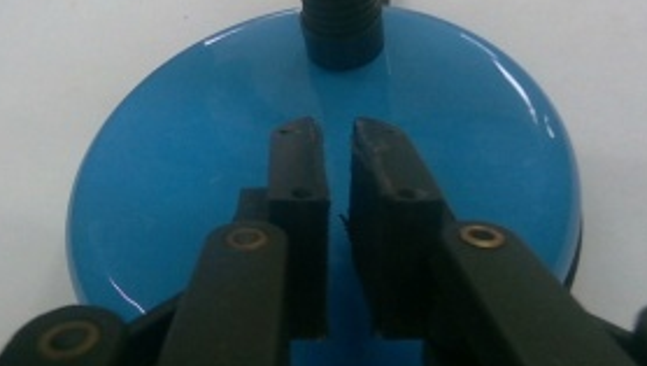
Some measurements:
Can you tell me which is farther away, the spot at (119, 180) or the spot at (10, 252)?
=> It would be the spot at (10, 252).
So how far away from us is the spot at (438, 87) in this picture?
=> 14.3 centimeters, roughly.
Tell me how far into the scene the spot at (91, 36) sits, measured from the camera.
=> Approximately 22.9 centimeters.
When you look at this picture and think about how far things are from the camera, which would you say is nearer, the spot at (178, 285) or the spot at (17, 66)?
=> The spot at (178, 285), it seems.
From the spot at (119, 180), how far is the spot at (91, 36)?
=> They're about 12.8 centimeters apart.
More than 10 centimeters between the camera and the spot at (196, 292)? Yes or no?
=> No.
